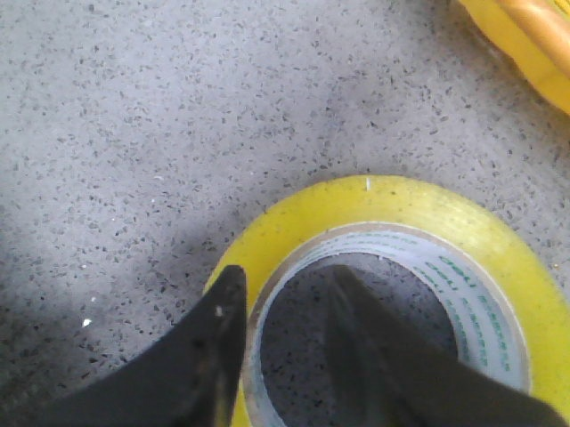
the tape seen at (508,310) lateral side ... right
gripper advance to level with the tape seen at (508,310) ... 11 mm
